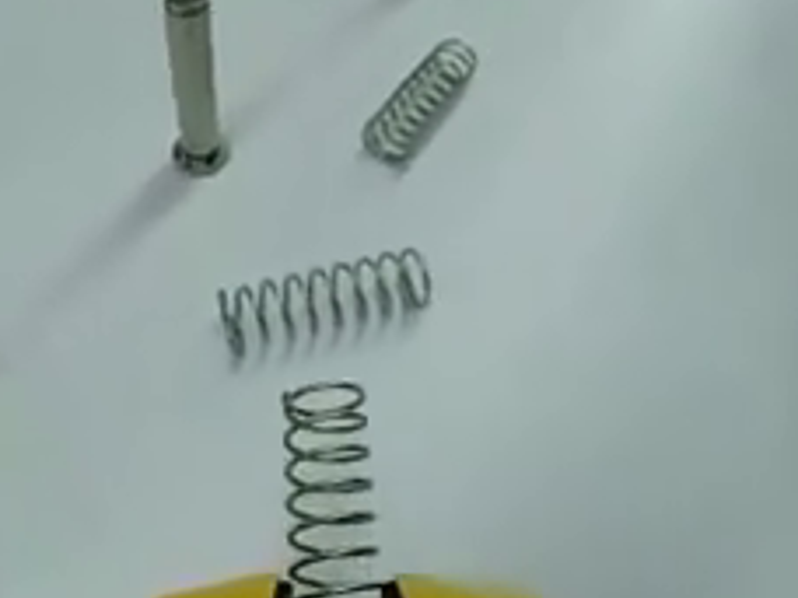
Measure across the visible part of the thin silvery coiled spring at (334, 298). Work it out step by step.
True span ≈ 5.6 cm
Endpoints: (221, 326), (428, 275)
Span in pixels = √((428 − 221)² + (326 − 275)²) = 213 px
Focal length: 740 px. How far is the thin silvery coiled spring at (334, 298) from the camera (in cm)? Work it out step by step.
Distance = focal length × true span ÷ span in pixels = 740 × 5.6 ÷ 213 = 19.5 cm
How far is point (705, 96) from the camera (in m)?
0.255
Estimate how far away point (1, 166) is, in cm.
21.2
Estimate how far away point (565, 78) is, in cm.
25.3
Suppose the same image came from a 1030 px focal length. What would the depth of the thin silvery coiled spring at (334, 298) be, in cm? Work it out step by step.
Distance = focal length × true span ÷ span in pixels = 1030 × 5.6 ÷ 213 = 27.1 cm
